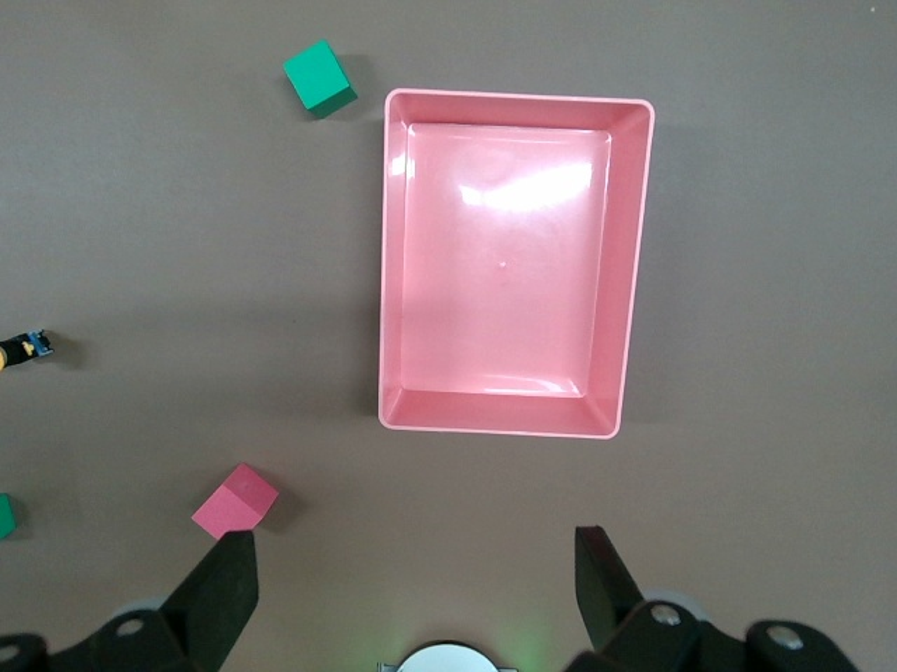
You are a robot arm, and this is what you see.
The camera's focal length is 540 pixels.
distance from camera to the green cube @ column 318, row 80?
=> roughly 0.523 m
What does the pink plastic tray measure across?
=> roughly 0.243 m
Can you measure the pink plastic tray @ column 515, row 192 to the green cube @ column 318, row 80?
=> roughly 0.228 m
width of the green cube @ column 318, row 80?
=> roughly 0.049 m
